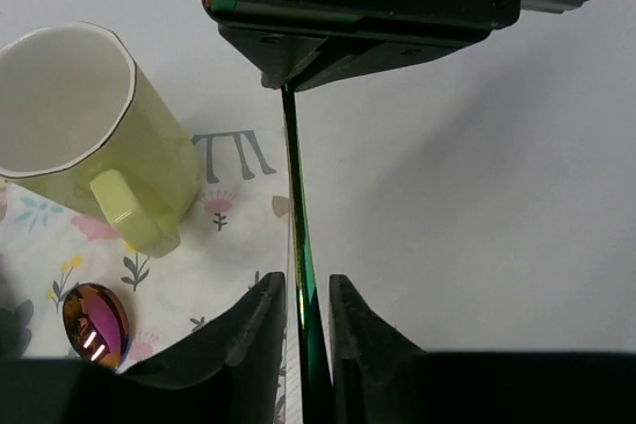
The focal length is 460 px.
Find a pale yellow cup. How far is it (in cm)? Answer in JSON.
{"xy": [64, 116], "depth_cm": 23.6}
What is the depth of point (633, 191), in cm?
26.8
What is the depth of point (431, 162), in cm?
28.9
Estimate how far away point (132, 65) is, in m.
0.201
